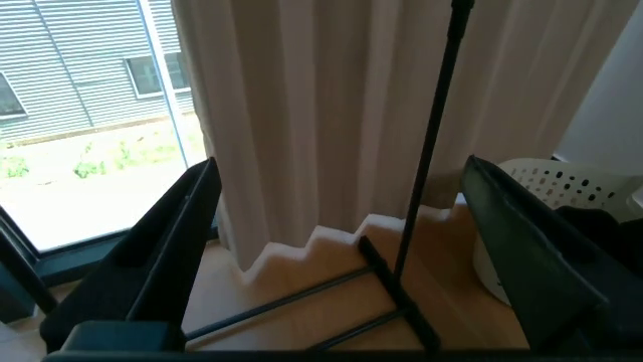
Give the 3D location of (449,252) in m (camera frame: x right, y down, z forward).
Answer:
(0.465, 0.256, 1.162)

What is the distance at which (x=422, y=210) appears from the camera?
133.3cm

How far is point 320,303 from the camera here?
3.309 ft

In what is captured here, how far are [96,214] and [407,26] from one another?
43.16 inches

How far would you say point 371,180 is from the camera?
3.693ft

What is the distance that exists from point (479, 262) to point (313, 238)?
1.833 ft

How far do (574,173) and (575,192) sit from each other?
64mm

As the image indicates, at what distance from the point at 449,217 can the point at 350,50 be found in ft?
2.682

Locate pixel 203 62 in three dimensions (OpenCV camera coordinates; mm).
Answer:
(-235, -241, 670)

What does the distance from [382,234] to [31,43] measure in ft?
3.760

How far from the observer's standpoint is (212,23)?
25.69 inches

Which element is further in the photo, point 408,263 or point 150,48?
point 408,263

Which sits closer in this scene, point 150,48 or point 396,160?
point 150,48

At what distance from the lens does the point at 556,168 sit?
103.6 cm

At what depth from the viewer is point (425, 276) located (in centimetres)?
108.4

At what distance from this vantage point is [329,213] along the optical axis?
45.14 inches

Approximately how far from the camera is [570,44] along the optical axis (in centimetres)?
106.0

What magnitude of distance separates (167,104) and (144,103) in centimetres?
6.2

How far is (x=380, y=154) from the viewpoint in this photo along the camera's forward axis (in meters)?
1.088

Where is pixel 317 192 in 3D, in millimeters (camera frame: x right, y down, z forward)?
(-2, 39, 1087)
